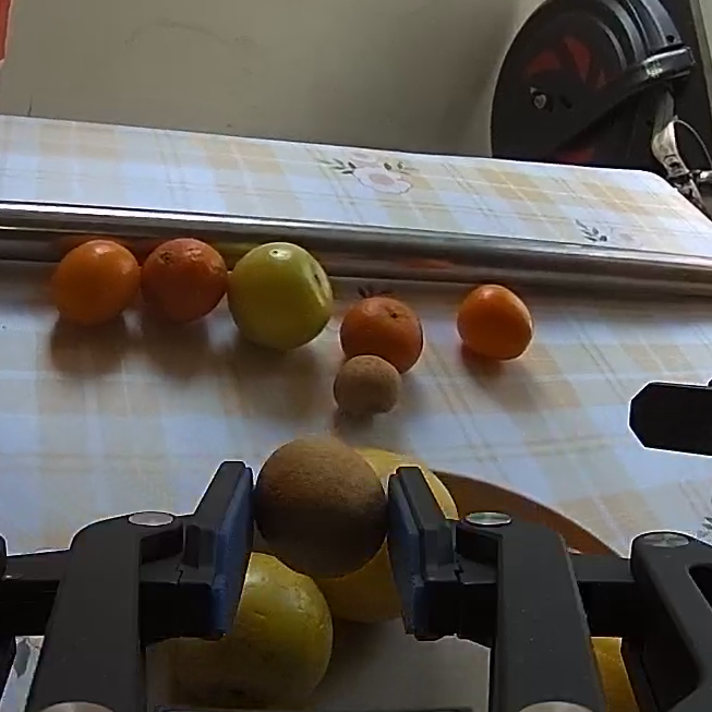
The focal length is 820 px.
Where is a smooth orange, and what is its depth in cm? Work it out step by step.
Location: (97, 274)
Endpoints: (61, 315), (127, 250)
Span in the image = √((127 - 61)² + (315 - 250)²) = 93 px
Physical span ≈ 3.9 cm
Depth = focal length × physical span / span in the image = 820 × 3.9 / 93 = 34.4 cm
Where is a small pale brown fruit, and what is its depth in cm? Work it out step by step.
Location: (321, 495)
Endpoints: (320, 437), (320, 576)
Span in the image = 576 - 437 = 139 px
Physical span ≈ 2.6 cm
Depth = focal length × physical span / span in the image = 820 × 2.6 / 139 = 15.3 cm
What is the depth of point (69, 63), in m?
1.398
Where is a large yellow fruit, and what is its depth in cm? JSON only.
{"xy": [363, 599], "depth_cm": 23.2}
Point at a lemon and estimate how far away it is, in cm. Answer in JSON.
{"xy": [273, 658], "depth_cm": 20.0}
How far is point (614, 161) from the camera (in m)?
1.260
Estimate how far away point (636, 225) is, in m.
0.600
